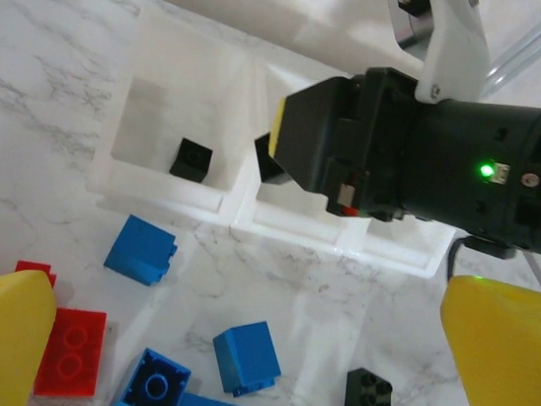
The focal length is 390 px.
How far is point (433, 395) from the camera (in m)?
0.362
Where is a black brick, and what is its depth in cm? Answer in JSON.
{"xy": [366, 392], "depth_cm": 30.6}
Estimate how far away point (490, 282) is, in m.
0.087
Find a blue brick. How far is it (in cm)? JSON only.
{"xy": [246, 358], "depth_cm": 26.6}
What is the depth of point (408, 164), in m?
0.168
